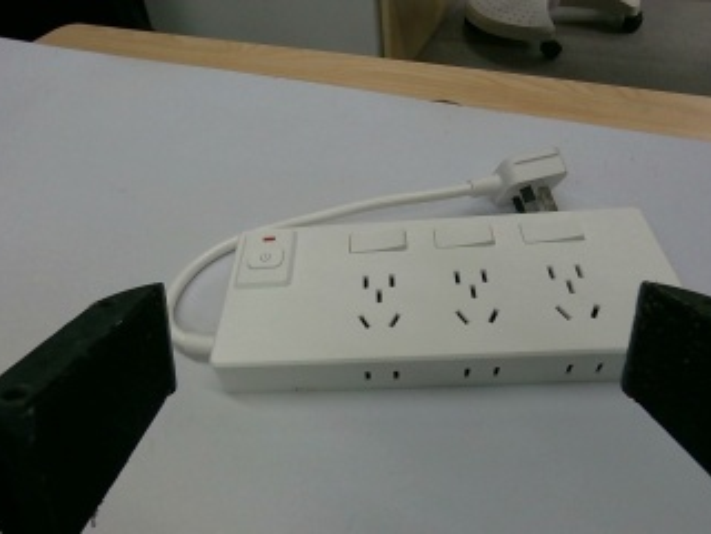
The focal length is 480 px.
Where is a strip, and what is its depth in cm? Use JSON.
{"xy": [438, 301], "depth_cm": 22.2}
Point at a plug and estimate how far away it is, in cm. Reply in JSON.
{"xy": [532, 176], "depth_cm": 26.4}
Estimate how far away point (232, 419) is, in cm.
22.1
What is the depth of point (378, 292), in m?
0.231
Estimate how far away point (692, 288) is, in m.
0.241
